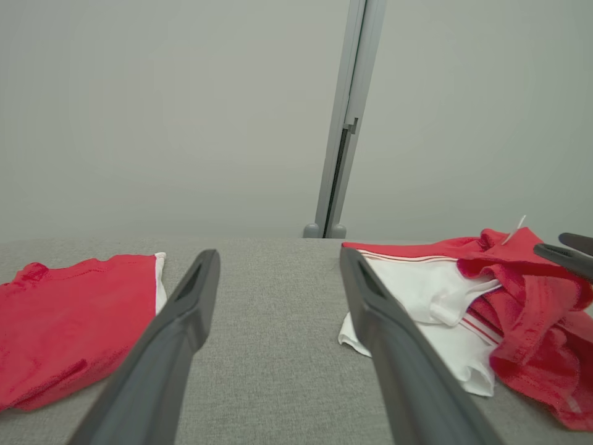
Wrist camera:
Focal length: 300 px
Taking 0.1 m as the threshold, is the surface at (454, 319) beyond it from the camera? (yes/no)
Yes
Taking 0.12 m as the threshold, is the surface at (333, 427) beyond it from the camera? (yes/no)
Yes
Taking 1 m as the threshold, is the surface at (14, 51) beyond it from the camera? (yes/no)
No
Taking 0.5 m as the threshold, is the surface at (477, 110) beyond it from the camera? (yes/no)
Yes
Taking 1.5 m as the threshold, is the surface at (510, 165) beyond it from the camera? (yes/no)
No
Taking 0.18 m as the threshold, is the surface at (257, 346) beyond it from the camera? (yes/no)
Yes
